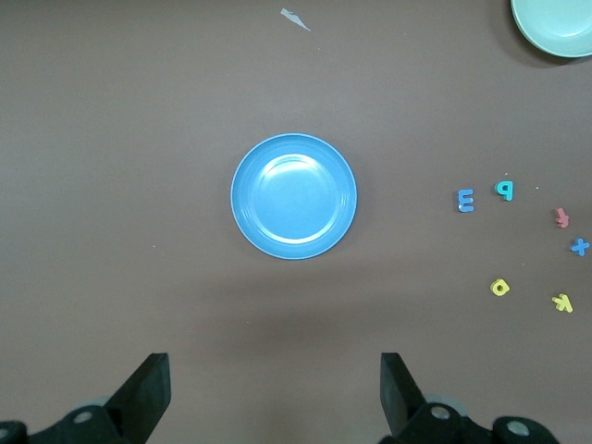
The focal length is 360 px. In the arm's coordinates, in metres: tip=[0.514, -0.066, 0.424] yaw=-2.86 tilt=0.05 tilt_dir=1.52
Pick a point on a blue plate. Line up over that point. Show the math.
Blue plate: at (292, 193)
Spot straight below the gripper: (297, 228)
Offset right in the picture ≈ -0.006 m
Offset up in the picture ≈ 0.056 m
Picture right, in the arm's axes = (cos(yaw), sin(yaw)) = (cos(-2.86), sin(-2.86)) = (-0.961, -0.278)
Picture up, in the arm's axes = (-sin(yaw), cos(yaw)) = (0.278, -0.961)
Move = offset right × picture right + offset up × picture up = -0.006 × (-0.961, -0.278) + 0.056 × (0.278, -0.961) = (0.021, -0.052) m
New position = tip + move = (0.514, -0.066) + (0.021, -0.052) = (0.535, -0.118) m
Distance to move = √(0.021² + (-0.052)²) = 0.056 m
Lined up already (within 0.02 m)? 0.056 ≥ 0.02, so no
